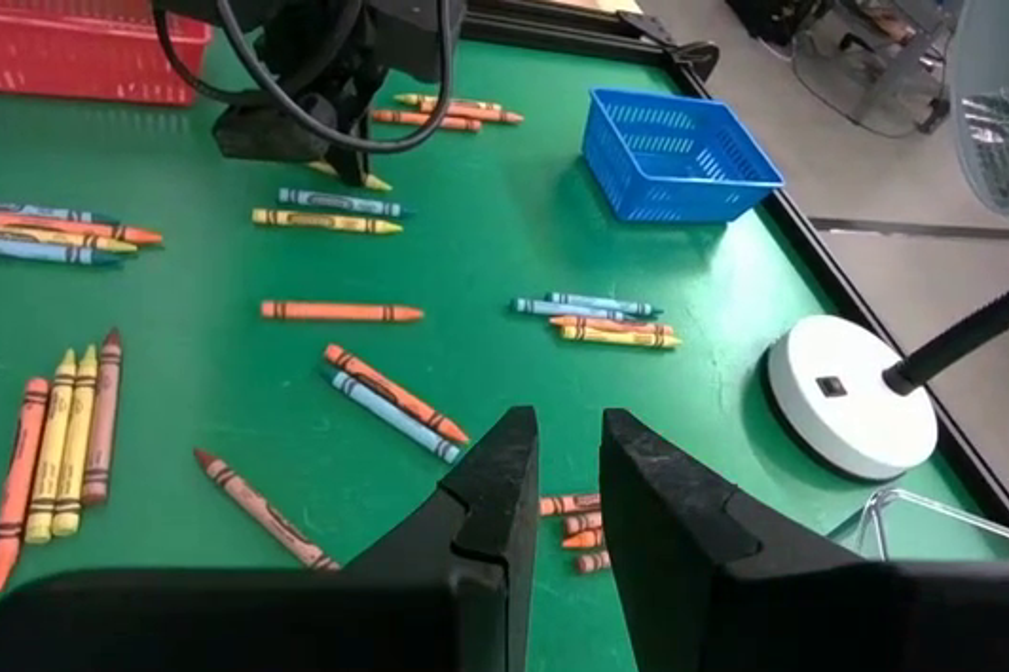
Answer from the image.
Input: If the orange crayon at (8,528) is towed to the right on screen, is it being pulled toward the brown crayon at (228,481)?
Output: Yes.
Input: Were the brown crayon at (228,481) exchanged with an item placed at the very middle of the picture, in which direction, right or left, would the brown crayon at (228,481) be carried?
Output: Right.
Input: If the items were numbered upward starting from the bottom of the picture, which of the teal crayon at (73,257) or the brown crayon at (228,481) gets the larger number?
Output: The teal crayon.
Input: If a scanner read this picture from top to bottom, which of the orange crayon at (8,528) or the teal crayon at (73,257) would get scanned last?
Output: The orange crayon.
